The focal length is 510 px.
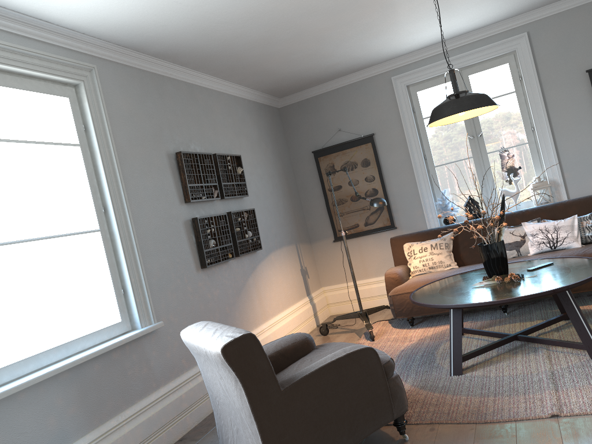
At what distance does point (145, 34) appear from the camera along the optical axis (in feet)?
11.8

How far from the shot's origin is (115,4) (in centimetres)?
308

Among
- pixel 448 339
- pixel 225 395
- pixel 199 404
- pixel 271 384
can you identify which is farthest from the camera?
pixel 448 339

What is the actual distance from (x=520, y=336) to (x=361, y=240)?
2758mm

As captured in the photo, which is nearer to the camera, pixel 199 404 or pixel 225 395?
pixel 225 395

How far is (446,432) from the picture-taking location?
2.60 m

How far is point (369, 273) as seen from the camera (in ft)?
20.1

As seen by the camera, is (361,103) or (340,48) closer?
(340,48)

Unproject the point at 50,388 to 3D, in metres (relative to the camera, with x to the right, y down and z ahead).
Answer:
(-1.27, 0.88, 2.66)

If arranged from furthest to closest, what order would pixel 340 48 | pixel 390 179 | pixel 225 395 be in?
pixel 390 179
pixel 340 48
pixel 225 395

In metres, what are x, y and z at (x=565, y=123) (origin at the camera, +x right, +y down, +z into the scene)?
(2.74, -0.97, 5.22)

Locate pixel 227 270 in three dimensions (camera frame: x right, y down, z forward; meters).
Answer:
(-0.60, 0.45, 4.47)

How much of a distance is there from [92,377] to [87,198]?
1.18m

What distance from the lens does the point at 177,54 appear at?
409cm

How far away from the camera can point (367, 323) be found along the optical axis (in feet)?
15.6

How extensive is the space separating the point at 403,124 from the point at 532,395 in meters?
3.64

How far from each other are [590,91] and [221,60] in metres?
3.64

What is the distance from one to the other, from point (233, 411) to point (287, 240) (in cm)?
336

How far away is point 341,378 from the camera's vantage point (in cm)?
241

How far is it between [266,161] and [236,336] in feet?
12.0

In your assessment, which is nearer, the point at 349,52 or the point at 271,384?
the point at 271,384

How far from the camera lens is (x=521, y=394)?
111 inches

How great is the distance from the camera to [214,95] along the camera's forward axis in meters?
4.95
